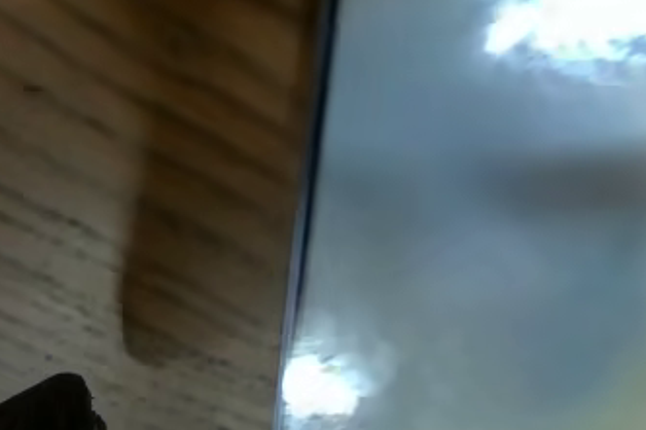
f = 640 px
(1) Current distance from fingertips to the phone at (611, 32)? Measure in millimetres. Answer in a sentence.
Solution: The phone at (611, 32) lies roughly 62 mm from the fingertips.
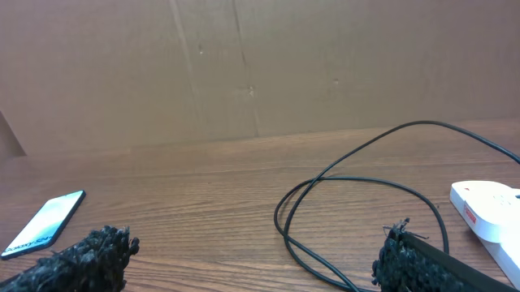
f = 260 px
(2) Current distance from fingertips to the white adapter at (484, 199)? Measure in millimetres. Answer in a sentence.
Solution: The white adapter at (484, 199) lies roughly 310 mm from the fingertips.
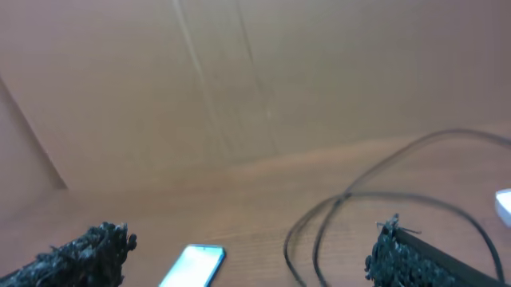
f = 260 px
(3) Current distance from fingertips to the small white connector at (503, 195)? Measure in millimetres. Answer in a sentence.
Solution: The small white connector at (503, 195) lies roughly 358 mm from the fingertips.
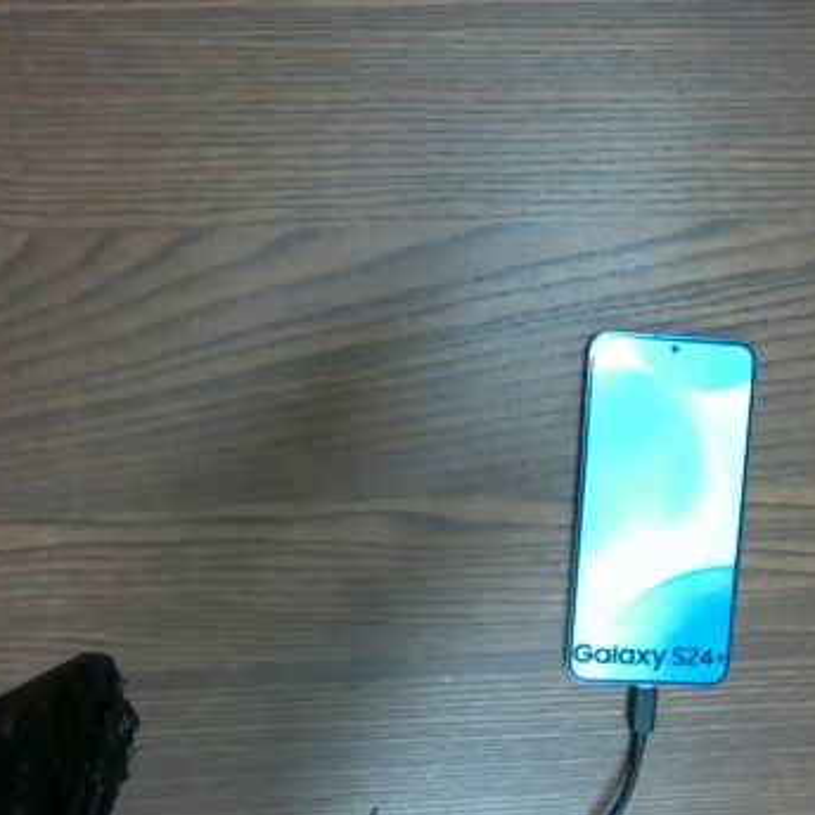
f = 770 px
(4) Current distance from fingertips to the phone at (669, 406)? Measure in millimetres. Answer in a sentence.
Solution: The phone at (669, 406) lies roughly 259 mm from the fingertips.
